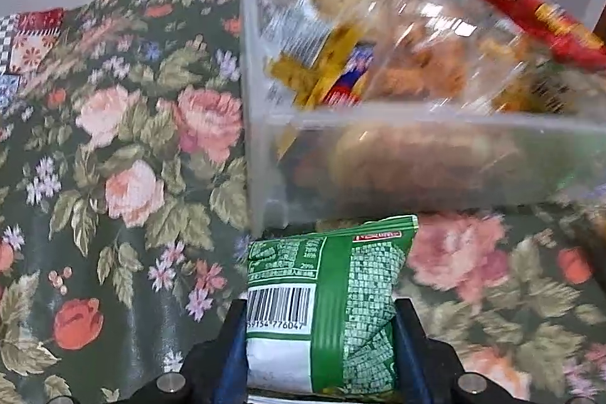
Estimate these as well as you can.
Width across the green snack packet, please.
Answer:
My estimate is 4.4 cm.
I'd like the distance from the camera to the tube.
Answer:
I'd need a view that shows the tube, and this one doesn't.
